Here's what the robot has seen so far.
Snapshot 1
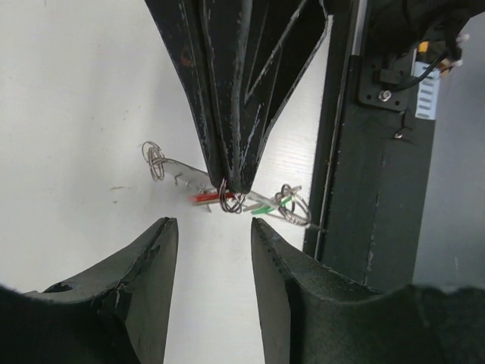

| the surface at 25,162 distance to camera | 35 cm |
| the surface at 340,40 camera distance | 43 cm |
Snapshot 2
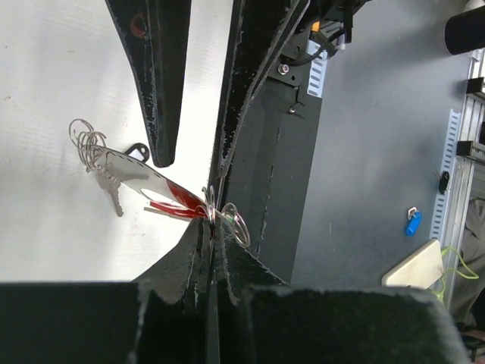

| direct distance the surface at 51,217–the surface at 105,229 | 5 cm |
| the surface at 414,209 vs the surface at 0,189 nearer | the surface at 0,189 |
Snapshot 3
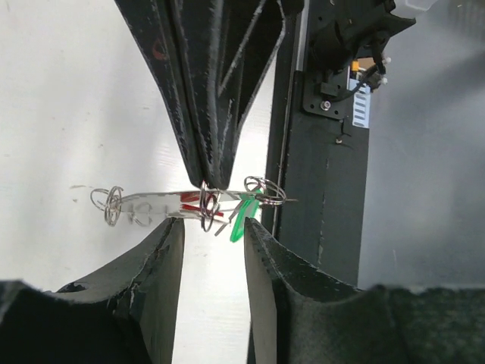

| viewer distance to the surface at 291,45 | 49 cm |
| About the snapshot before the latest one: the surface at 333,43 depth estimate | 49 cm |
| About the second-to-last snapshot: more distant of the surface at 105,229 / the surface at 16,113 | the surface at 105,229 |
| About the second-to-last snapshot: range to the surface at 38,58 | 29 cm |
